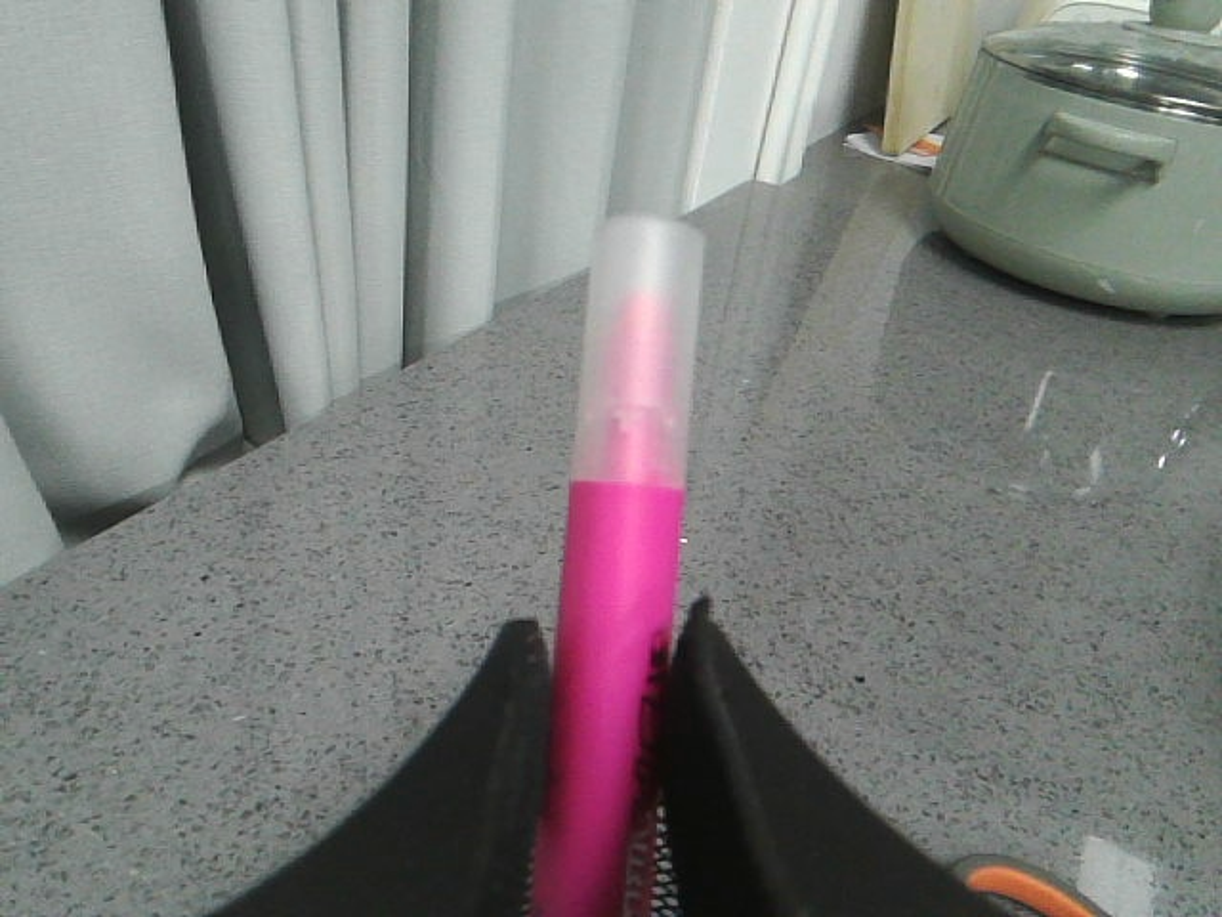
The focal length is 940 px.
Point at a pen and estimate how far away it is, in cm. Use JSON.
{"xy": [638, 354], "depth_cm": 11.6}
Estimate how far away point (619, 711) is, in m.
0.10
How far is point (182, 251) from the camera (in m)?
0.36
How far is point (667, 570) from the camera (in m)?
0.11
